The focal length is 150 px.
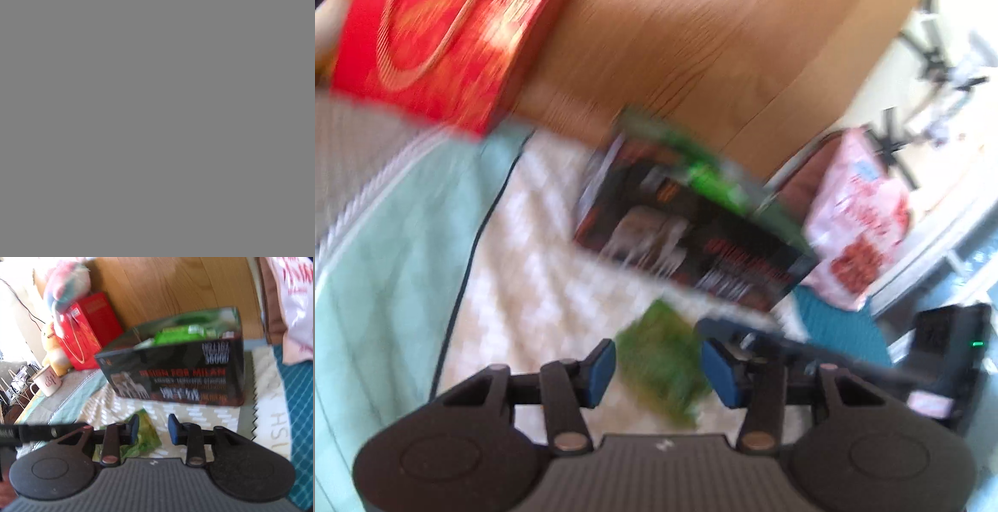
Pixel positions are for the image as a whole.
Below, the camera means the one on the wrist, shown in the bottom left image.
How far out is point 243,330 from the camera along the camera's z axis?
0.261m

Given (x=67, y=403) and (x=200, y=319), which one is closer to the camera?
(x=200, y=319)

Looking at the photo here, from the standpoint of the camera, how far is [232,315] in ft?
0.584

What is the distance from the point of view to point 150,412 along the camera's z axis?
0.197 meters

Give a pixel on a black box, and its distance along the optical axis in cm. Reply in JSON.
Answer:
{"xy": [176, 377], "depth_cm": 16.0}

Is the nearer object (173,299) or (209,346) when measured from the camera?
(209,346)

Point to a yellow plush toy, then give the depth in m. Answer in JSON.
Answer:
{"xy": [56, 355], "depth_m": 0.456}

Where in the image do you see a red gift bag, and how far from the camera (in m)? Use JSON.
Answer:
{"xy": [87, 335], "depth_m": 0.341}

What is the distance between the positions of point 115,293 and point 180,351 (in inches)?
12.66

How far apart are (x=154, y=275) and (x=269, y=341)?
283 mm

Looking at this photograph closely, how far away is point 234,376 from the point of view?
0.406 feet

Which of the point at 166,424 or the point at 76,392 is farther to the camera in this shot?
the point at 76,392

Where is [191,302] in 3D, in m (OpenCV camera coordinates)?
(0.086, -0.183, 0.288)

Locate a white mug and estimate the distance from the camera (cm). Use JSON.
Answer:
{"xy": [48, 383], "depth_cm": 40.7}

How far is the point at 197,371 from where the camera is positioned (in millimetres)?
141

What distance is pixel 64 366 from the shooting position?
19.55 inches

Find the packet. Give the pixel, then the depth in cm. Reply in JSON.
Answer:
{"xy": [146, 432], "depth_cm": 16.8}

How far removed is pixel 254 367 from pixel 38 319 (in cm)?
96.3

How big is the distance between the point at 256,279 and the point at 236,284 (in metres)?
0.047

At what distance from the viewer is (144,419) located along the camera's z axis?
0.611 ft

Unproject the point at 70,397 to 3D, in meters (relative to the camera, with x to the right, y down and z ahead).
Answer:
(-0.205, 0.035, 0.321)

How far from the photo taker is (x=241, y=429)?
4.79 inches
